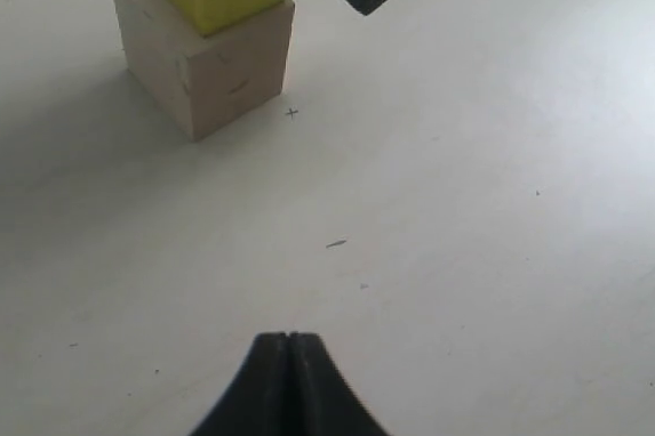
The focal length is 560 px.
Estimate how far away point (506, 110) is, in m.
0.421
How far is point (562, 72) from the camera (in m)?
0.445
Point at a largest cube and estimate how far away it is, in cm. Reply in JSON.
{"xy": [206, 80], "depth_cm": 33.5}
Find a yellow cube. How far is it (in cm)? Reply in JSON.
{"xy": [214, 2], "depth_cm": 30.0}
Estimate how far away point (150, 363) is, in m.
0.308
